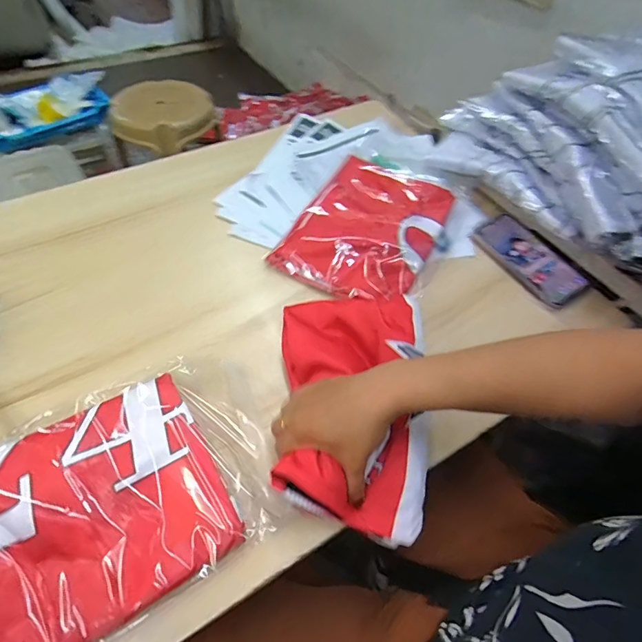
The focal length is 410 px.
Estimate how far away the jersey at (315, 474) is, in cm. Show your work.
Edges: (402, 296), (382, 545)
Physical size ≈ 25.3 cm
Size in the image = √((402 − 382)² + (545 − 296)²) = 250 px
Distance = focal length × physical size / size in the image = 410 × 25.3 / 250 = 41.5 cm
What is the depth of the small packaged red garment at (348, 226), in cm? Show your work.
Edges: (398, 172), (335, 296)
Physical size ≈ 19.9 cm
Size in the image = √((398 − 335)² + (296 − 172)²) = 139 px
Distance = focal length × physical size / size in the image = 410 × 19.9 / 139 = 58.7 cm
